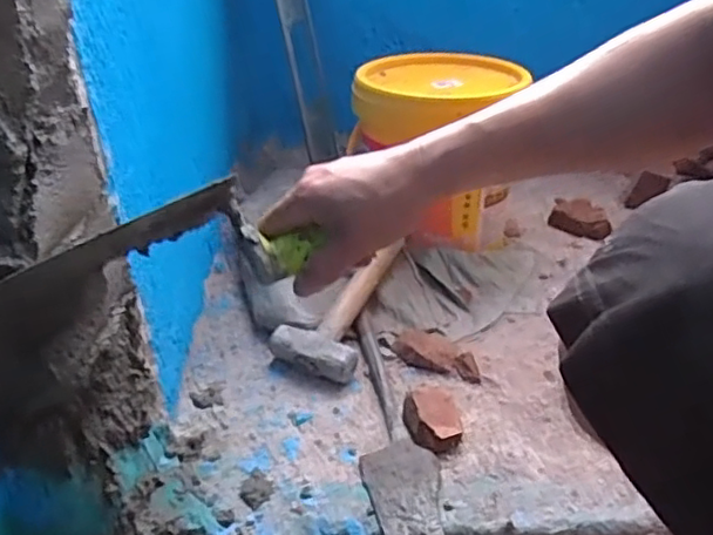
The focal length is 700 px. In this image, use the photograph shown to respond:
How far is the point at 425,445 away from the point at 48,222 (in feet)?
1.397

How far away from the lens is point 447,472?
68.7cm

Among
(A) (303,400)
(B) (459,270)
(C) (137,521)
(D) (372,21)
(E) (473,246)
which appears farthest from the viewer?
(D) (372,21)

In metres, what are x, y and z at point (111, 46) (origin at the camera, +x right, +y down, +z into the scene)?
(-0.208, -0.188, 0.594)

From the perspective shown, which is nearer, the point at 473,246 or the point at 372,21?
the point at 473,246

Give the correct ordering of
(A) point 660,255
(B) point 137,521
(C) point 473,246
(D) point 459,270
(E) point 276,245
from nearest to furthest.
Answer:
(A) point 660,255 → (E) point 276,245 → (B) point 137,521 → (D) point 459,270 → (C) point 473,246

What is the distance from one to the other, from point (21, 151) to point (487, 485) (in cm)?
50.0

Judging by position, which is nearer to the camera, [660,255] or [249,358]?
[660,255]

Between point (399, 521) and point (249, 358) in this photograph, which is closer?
point (399, 521)

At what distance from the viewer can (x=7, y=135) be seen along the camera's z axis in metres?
0.414

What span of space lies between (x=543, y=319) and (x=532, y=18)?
0.655m

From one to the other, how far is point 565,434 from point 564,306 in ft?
1.692

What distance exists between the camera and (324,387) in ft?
2.604

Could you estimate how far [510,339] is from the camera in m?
0.847

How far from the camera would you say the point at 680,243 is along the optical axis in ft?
0.791

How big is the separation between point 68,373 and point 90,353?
26 millimetres

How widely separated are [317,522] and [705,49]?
494 mm

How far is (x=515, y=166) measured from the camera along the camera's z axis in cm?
48.5

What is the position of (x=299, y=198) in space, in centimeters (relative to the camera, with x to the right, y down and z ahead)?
(-4.0, -4.8, 49.2)

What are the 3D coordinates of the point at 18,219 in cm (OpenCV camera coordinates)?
(-21.1, -3.0, 43.7)

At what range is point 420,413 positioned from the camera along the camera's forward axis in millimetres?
721

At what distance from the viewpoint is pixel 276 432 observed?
29.12 inches

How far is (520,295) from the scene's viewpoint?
3.045ft
